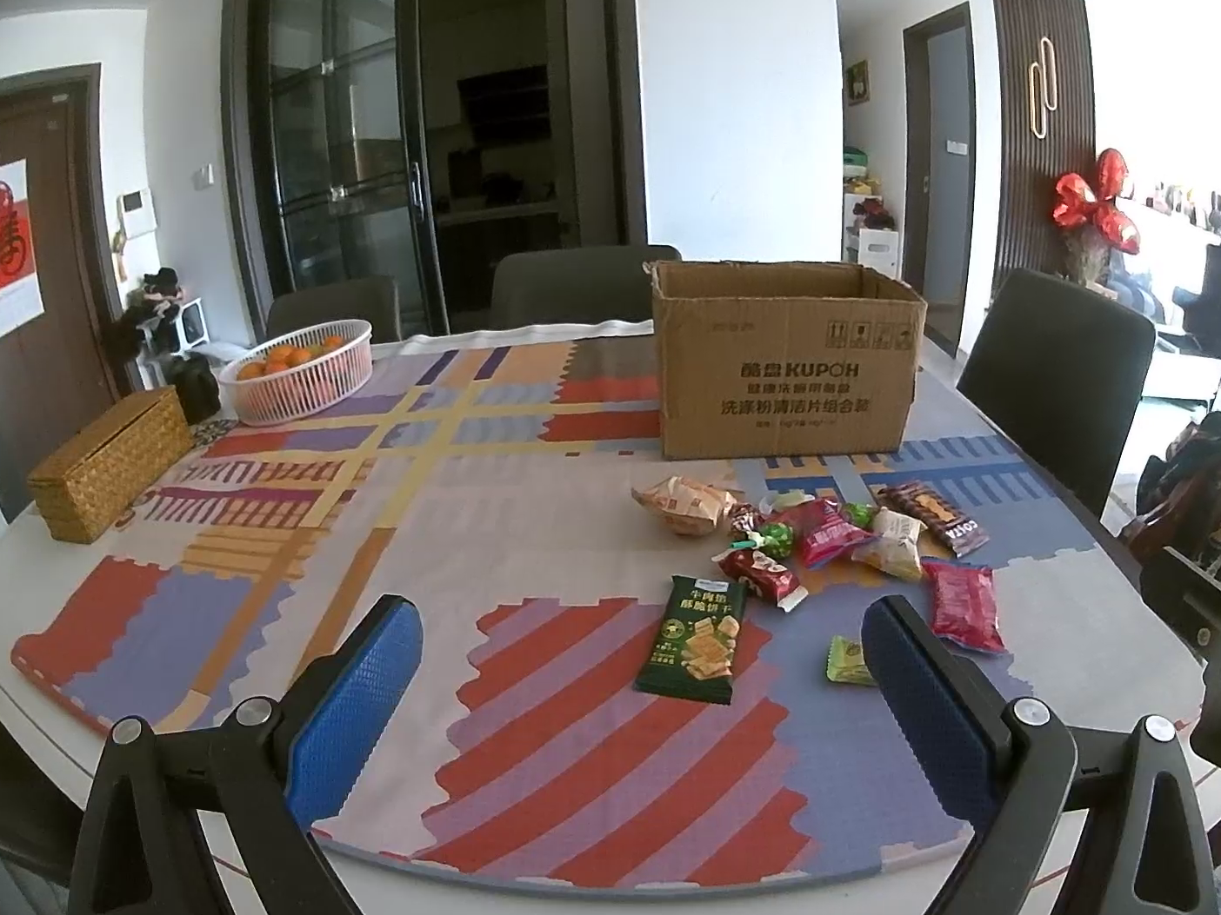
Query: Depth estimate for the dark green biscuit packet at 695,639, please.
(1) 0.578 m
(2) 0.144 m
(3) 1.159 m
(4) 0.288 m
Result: 4
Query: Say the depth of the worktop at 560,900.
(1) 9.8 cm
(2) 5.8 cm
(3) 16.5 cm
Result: 3
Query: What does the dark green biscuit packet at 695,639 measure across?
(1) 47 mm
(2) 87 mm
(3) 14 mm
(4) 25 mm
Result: 1
